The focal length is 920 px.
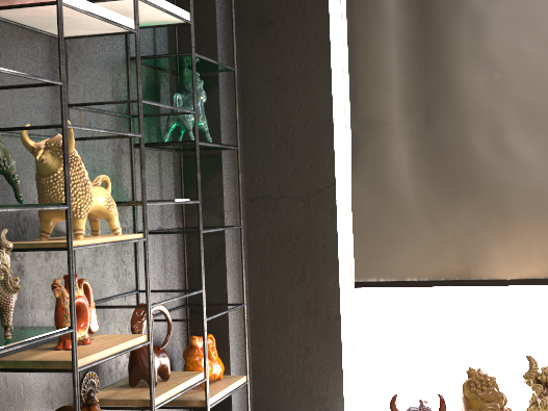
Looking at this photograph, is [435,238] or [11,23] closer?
[11,23]

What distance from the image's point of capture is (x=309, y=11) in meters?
4.20

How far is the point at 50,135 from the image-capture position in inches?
118

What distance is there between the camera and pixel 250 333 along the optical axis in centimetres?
431

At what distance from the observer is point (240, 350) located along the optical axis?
417cm

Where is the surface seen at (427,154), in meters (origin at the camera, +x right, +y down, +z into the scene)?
(0.69, -0.23, 4.07)

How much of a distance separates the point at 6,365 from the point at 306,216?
1884 mm

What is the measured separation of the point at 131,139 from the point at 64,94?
1.02 metres

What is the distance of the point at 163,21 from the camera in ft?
11.3

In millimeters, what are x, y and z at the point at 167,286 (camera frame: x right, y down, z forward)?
(-442, 339, 3860)

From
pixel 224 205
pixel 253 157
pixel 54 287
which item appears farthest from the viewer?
pixel 253 157

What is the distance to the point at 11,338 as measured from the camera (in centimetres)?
235

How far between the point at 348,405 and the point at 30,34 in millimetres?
2299

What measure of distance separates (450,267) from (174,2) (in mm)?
1683

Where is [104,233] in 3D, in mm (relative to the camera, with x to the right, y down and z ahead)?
(-606, 101, 3327)

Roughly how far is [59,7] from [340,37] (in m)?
2.09

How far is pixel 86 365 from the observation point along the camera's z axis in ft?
8.53

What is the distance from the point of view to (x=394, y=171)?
4.10 metres

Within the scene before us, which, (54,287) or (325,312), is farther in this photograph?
(325,312)

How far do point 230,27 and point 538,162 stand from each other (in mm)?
1498

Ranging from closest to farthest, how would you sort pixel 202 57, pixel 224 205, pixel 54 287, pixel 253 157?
pixel 54 287 < pixel 202 57 < pixel 224 205 < pixel 253 157

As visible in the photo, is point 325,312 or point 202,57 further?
point 325,312

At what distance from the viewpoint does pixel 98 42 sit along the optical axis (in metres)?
3.33
